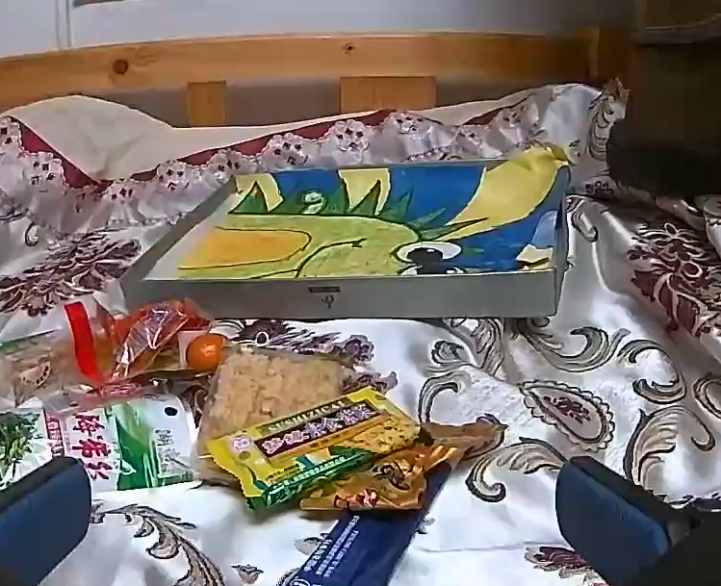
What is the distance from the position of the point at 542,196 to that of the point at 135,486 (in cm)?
44.7

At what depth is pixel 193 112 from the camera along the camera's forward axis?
86.5cm

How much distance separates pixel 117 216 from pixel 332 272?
31.2 cm

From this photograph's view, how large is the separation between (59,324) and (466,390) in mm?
331

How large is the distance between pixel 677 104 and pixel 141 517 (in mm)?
474

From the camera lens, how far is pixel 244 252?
0.675m

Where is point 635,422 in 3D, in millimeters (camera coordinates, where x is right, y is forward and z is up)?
(166, 407, -78)

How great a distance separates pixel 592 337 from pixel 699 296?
0.086 metres

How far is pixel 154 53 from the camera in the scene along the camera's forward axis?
83.6 cm

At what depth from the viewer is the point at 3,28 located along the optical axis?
85.3 cm

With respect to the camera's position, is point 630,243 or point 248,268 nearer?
point 630,243

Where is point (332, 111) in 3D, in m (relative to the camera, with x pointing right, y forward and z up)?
(-0.034, 0.879, 0.226)

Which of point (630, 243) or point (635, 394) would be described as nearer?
point (635, 394)

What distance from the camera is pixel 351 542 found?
12.65 inches

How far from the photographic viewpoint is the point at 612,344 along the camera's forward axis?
1.624ft

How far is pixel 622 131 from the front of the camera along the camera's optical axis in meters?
0.547

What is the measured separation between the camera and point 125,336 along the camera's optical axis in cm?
47.8

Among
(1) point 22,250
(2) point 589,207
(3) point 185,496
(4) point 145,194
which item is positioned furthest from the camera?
(4) point 145,194

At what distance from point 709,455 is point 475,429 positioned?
0.464 ft

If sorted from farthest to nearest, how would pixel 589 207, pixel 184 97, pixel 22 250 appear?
pixel 184 97 → pixel 22 250 → pixel 589 207

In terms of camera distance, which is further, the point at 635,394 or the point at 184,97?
the point at 184,97

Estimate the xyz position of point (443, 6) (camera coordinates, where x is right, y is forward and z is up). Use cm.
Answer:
(11.3, 90.1, 38.0)

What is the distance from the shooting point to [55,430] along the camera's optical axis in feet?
1.234
